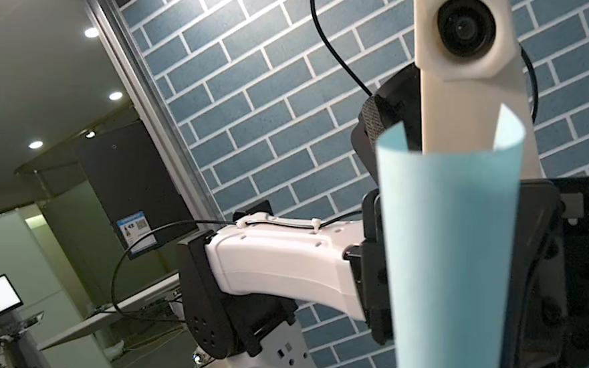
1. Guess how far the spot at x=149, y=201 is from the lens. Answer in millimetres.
roughly 948 millimetres
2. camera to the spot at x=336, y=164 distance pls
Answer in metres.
roughly 0.74 metres
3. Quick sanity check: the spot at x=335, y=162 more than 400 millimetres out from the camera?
yes
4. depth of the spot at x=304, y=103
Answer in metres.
roughly 0.73 metres
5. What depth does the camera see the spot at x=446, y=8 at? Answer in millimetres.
roughly 150 millimetres
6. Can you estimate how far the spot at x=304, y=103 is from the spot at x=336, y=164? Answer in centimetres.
roughly 10 centimetres
